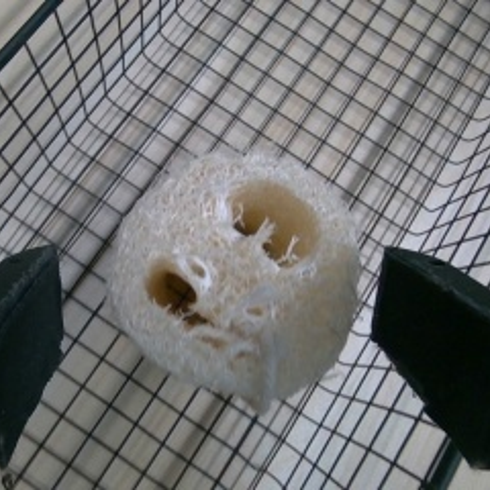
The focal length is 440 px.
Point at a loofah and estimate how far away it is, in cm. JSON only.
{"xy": [235, 276], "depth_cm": 10.2}
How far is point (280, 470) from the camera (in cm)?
17.3
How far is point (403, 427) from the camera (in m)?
0.180
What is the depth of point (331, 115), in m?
0.201
